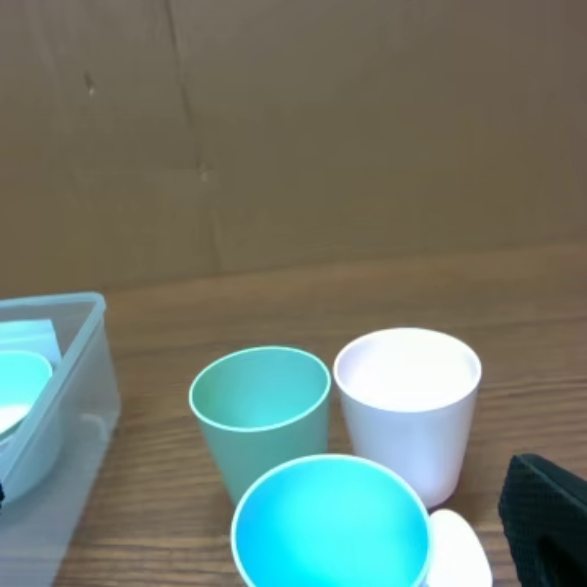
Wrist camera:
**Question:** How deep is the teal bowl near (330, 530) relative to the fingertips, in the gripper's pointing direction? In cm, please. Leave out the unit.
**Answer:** 10

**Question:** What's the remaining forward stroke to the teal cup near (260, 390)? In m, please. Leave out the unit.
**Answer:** 0.20

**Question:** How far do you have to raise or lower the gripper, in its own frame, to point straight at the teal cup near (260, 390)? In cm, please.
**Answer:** 12 down

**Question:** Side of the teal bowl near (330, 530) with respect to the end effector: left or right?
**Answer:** right

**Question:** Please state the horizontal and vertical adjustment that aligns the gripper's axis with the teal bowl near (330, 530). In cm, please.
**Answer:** 4 right / 13 down

